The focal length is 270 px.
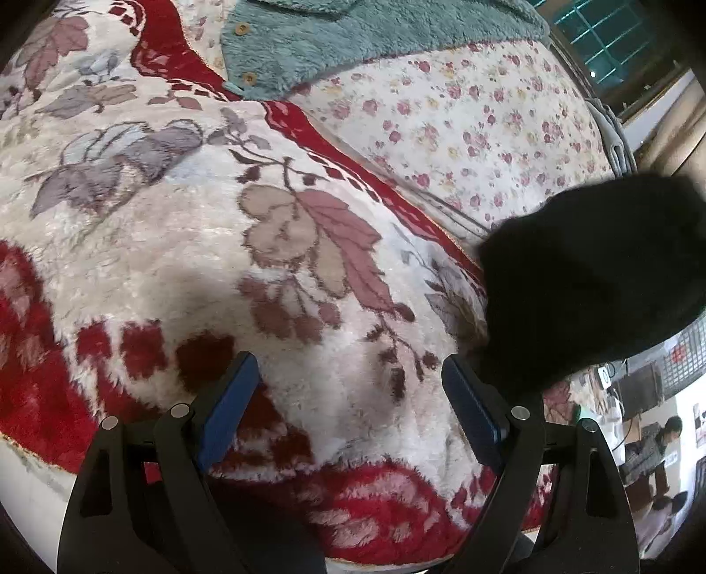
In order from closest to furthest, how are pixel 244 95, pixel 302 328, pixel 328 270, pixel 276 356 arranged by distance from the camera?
1. pixel 276 356
2. pixel 302 328
3. pixel 328 270
4. pixel 244 95

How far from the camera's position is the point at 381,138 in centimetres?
40.4

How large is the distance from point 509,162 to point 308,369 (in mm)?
575

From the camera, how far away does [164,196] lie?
0.138m

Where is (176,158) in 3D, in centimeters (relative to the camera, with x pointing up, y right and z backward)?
(9.4, -12.4, -14.9)

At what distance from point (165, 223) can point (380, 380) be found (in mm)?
168

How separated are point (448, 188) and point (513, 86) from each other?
29.4 centimetres

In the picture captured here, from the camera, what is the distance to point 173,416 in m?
0.064

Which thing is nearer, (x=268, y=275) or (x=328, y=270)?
(x=268, y=275)

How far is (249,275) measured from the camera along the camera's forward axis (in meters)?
0.151

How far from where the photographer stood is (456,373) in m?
0.100

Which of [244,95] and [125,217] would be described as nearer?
[125,217]

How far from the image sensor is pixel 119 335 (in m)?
0.090

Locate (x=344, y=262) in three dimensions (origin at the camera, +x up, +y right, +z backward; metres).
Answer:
(0.021, -0.004, -0.212)

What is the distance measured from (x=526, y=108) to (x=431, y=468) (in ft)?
2.104

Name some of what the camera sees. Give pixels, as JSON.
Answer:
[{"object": "teal grid", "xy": [613, 31]}]

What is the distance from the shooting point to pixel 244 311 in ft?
0.446

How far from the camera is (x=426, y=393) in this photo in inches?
7.64
